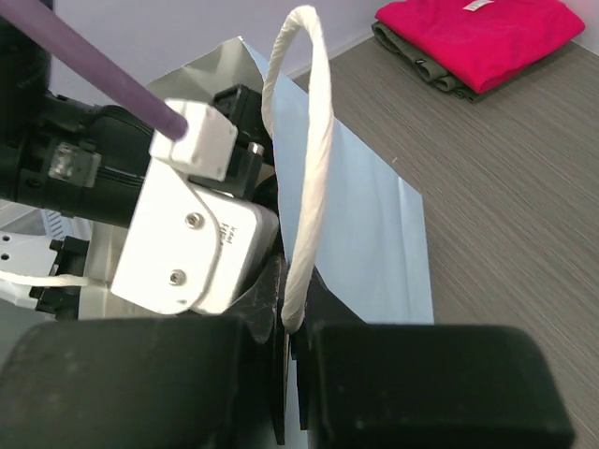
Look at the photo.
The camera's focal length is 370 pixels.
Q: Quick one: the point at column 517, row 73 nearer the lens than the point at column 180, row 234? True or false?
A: false
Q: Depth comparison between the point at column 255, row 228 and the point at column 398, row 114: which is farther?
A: the point at column 398, row 114
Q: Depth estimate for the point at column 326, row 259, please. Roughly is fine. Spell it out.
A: one hundred ninety-one millimetres
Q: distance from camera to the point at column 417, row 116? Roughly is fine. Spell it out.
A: five hundred fifty-nine millimetres
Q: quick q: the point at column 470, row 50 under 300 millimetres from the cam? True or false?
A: false
